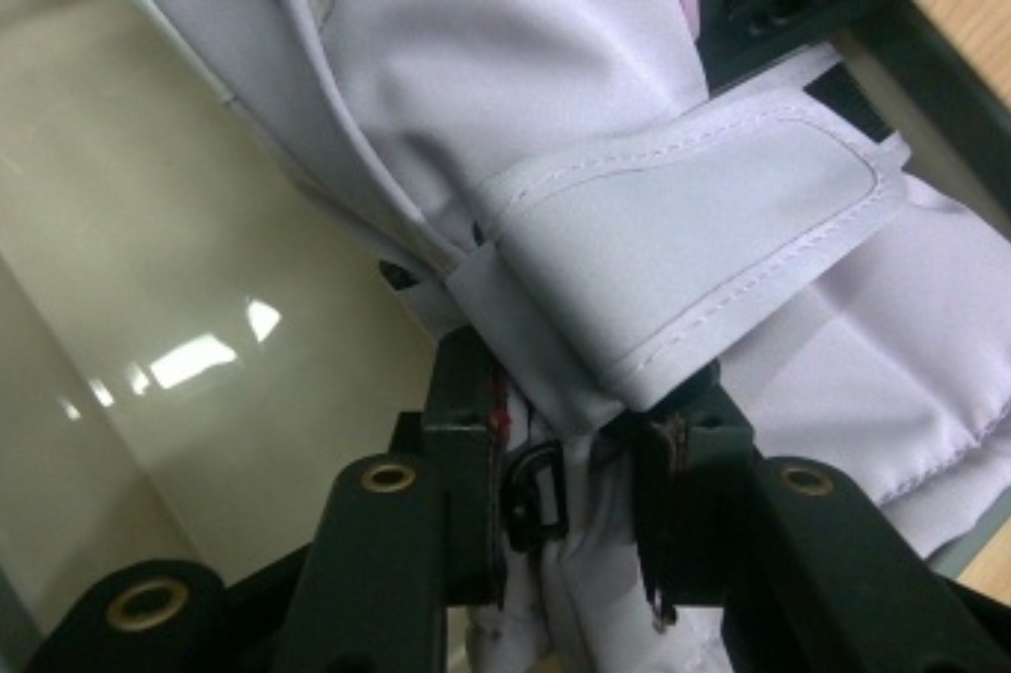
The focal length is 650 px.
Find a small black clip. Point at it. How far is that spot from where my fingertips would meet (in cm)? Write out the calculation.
Where the fingertips would meet: at (553, 399), depth ≈ 11.4 cm
Small black clip: at (532, 532), depth ≈ 8.8 cm
Ahead = object depth − fingertip depth = 8.8 − 11.4 = -2.6 cm
Right of the fingertips ≈ -0.5 cm
Down from the fingertips ≈ 1.6 cm
Distance = √(ahead² + right² + down²) = √((-2.6)² + (-0.5)² + 1.6²) = 3.1 cm
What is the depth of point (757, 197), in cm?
8.0
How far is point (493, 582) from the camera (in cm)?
7.9
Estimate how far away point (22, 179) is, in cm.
17.0
